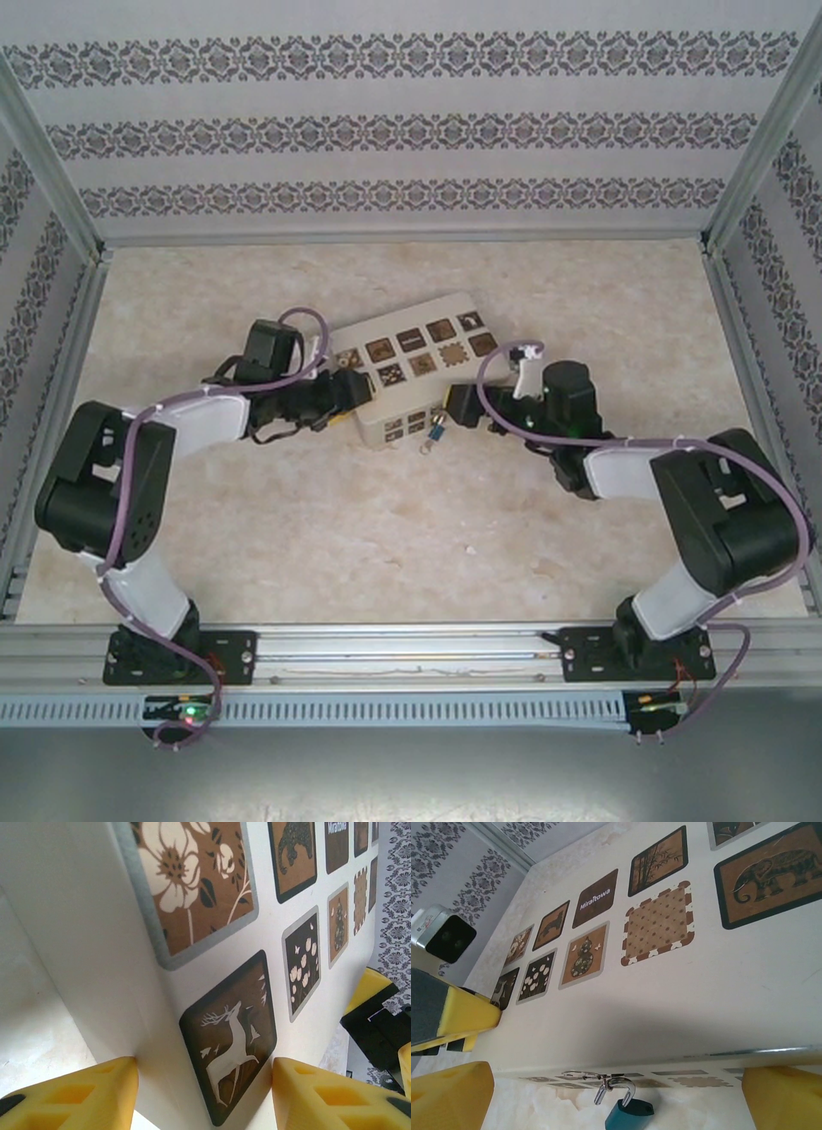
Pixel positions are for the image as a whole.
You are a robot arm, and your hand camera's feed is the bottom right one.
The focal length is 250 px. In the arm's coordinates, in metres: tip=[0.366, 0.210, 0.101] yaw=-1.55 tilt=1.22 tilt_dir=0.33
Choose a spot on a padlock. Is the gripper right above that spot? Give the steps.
Padlock: at (629, 1116)
Going straight down, the gripper lands at: (713, 1109)
Offset right in the picture ≈ -0.043 m
Offset up in the picture ≈ -0.003 m
Picture right, in the arm's axes = (cos(yaw), sin(yaw)) = (cos(-1.55), sin(-1.55)) = (0.021, -1.000)
Picture up, in the arm's axes = (-sin(yaw), cos(yaw)) = (1.000, 0.021)
Move = offset right * picture right + offset up * picture up = -0.043 * (0.021, -1.000) + (-0.003) * (1.000, 0.021) = (-0.004, 0.043) m
Target = tip + move = (0.366, 0.210) + (-0.004, 0.043) = (0.362, 0.253) m
Distance to move = sqrt((-0.004)^2 + 0.043^2) = 0.043 m
Lined up (within 0.02 m)? 0.043 >= 0.02, so no
